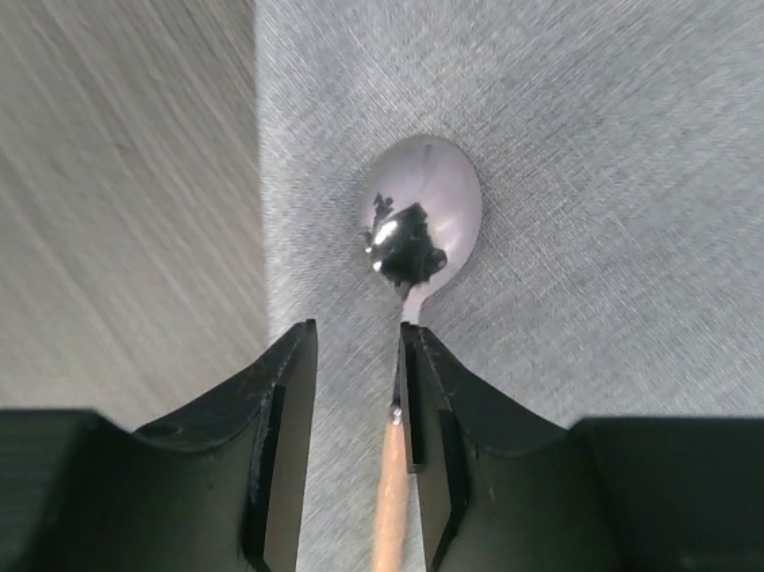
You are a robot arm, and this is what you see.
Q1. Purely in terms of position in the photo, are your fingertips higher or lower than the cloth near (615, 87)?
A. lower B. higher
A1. A

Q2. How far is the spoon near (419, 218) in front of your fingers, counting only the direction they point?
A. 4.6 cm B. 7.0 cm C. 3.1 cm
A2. C

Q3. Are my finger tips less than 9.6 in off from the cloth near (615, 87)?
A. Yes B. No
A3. A

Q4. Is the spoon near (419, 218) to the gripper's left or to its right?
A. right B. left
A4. A

